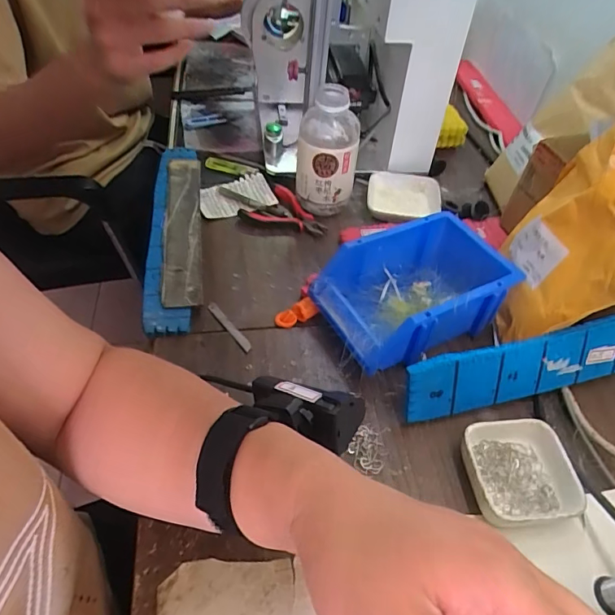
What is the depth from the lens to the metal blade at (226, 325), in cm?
50.4
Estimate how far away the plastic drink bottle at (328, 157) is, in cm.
60.3
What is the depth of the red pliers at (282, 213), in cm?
62.5
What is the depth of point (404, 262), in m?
0.455
